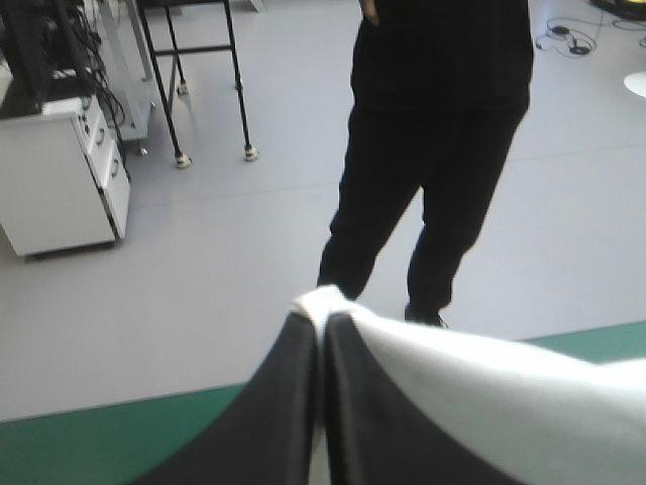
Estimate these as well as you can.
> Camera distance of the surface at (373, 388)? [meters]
0.08 meters
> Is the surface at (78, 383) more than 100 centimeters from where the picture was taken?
yes
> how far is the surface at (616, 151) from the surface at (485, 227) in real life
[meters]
1.01 meters
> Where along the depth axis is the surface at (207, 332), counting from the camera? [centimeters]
182 centimeters
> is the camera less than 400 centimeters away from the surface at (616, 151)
yes
